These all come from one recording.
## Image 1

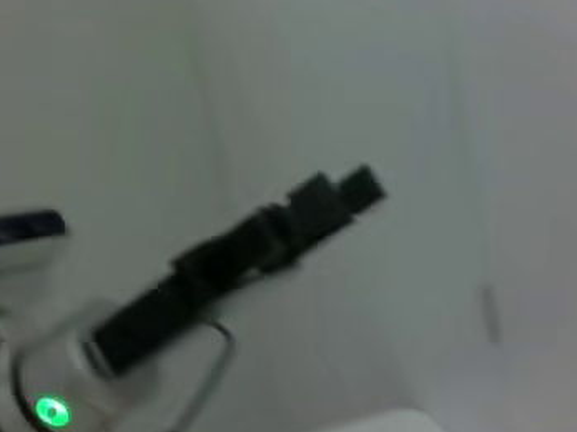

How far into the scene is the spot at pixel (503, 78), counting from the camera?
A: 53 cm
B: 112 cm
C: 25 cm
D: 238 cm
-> A
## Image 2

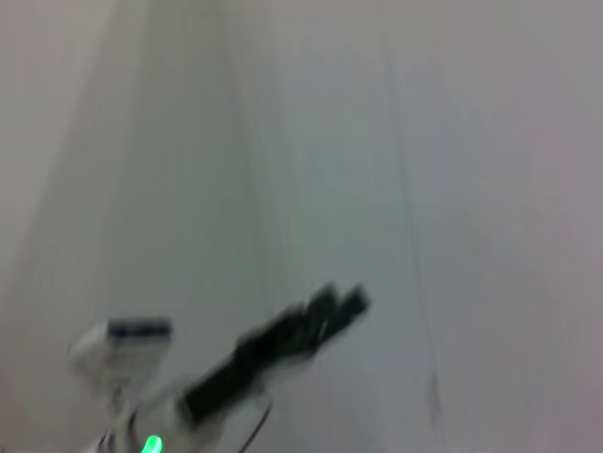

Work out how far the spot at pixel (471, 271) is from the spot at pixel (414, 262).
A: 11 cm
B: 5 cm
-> B
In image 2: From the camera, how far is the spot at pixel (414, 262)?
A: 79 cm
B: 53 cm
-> B
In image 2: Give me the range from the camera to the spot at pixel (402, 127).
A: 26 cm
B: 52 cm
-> B
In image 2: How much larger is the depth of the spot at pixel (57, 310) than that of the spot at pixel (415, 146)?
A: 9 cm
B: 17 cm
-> B
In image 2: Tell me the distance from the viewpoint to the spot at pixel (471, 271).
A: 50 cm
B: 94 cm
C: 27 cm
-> A
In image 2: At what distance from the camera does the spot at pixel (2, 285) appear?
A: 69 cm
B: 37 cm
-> A
